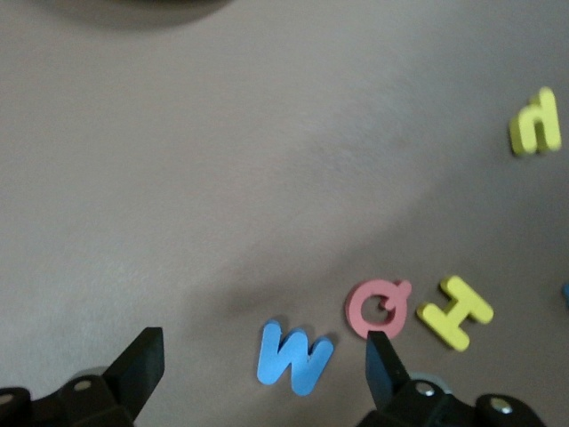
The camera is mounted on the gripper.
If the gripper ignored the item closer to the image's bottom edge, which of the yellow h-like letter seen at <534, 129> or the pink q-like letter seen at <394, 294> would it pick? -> the yellow h-like letter
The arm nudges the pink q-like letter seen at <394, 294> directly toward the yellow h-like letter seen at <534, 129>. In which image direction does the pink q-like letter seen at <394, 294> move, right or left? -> right
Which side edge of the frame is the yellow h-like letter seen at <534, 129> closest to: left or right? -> right
